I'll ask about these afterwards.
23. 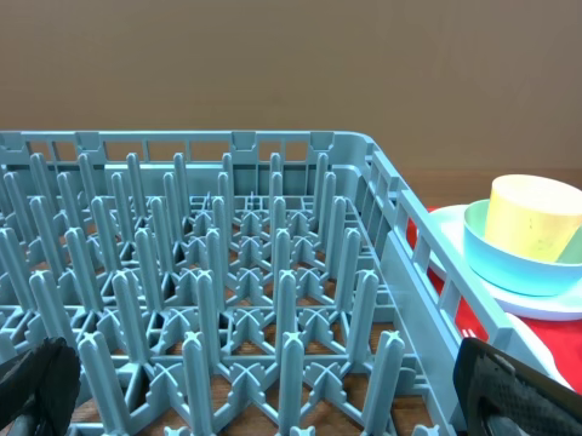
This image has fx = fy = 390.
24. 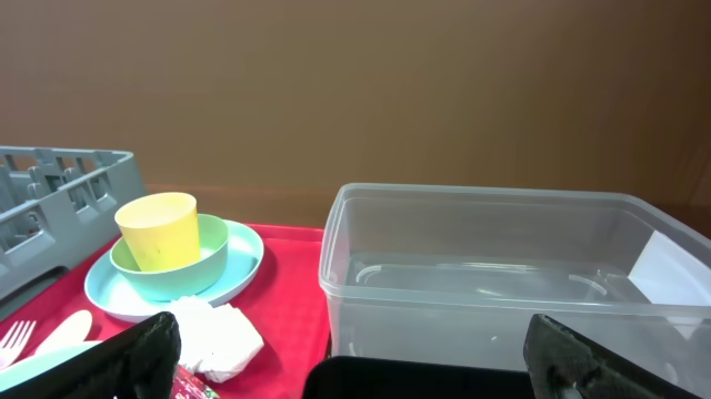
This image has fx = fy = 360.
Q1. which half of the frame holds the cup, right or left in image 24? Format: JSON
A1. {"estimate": "left"}

